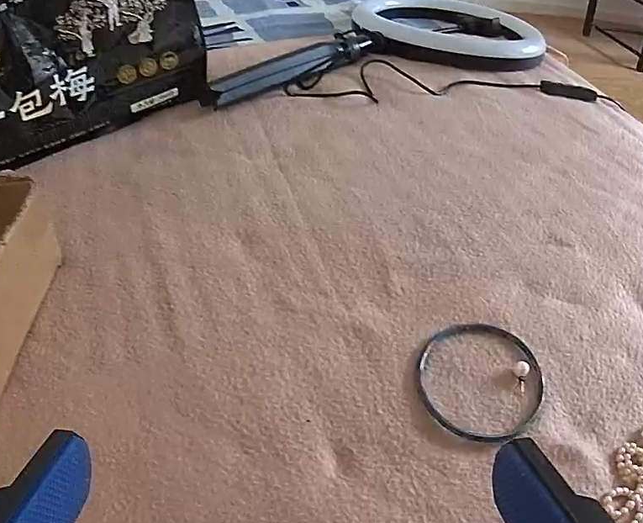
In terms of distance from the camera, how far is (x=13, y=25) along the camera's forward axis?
0.33 m

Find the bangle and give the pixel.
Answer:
[480, 381]

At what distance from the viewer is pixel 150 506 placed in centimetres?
20.0

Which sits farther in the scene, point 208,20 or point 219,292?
point 208,20

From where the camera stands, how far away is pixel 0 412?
8.87 inches

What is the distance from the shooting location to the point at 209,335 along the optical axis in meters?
0.27

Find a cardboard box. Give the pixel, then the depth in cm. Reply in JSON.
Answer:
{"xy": [16, 287], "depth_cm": 24.5}

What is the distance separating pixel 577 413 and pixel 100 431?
0.797ft

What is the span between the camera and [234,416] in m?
0.23

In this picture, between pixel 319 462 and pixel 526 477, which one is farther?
pixel 319 462

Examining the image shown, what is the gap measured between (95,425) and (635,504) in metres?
0.27

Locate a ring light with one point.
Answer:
[449, 30]

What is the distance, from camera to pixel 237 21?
0.67 m

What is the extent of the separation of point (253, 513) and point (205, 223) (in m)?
0.19

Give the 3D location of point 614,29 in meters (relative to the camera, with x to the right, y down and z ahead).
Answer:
(1.293, -1.029, 1.840)

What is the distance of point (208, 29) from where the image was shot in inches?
25.65

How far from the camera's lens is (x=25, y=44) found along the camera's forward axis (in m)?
0.34

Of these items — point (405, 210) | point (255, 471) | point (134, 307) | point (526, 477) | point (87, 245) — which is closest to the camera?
point (526, 477)

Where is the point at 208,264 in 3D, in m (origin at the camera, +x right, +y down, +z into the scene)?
(-0.068, 0.001, 0.307)

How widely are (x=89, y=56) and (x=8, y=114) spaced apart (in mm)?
84

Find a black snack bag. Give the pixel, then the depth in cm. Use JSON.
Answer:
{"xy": [71, 64], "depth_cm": 37.6}
